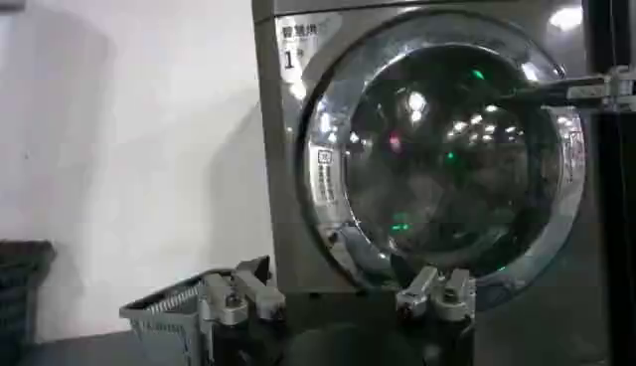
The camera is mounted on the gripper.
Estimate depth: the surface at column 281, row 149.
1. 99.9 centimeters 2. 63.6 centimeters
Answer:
2. 63.6 centimeters
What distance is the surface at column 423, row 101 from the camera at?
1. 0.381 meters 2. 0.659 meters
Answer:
2. 0.659 meters
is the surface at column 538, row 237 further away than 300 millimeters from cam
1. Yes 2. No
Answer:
1. Yes
